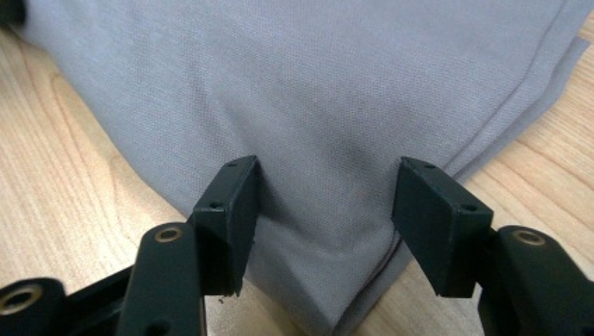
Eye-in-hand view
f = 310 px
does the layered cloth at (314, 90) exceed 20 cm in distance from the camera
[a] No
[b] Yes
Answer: [a] No
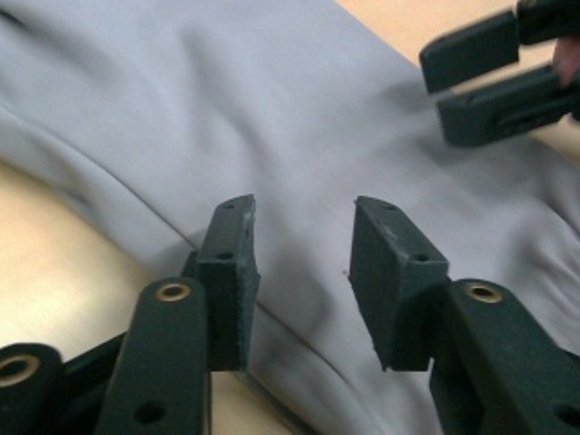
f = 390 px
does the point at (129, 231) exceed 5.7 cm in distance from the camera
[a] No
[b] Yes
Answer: [b] Yes
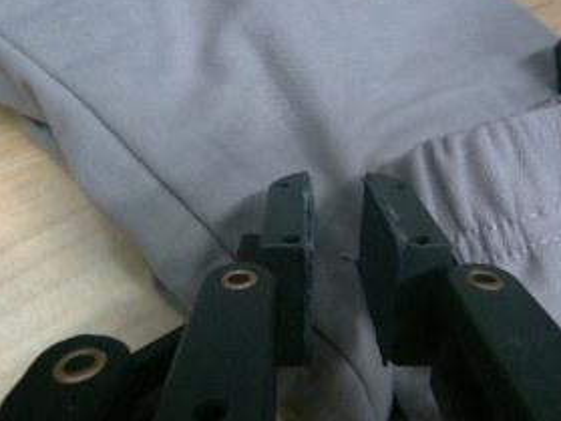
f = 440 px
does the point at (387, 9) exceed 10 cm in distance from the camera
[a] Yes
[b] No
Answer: [a] Yes
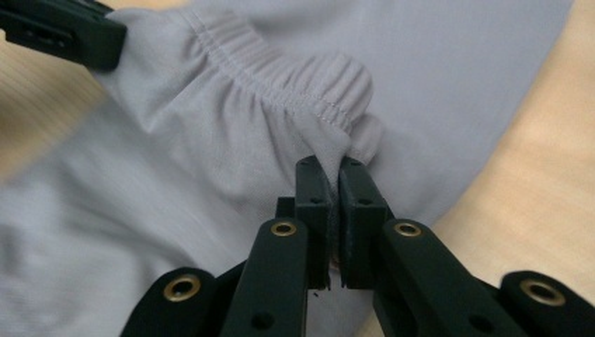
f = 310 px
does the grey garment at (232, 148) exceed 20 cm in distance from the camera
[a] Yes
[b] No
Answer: [b] No
